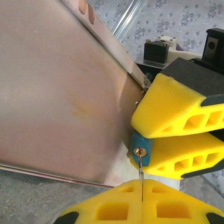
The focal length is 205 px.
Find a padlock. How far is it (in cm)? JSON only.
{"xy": [140, 144], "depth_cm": 11.5}
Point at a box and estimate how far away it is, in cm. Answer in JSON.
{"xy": [48, 94], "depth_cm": 8.3}
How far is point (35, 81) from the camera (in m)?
0.078
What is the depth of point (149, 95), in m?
0.119
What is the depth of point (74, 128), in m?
0.095
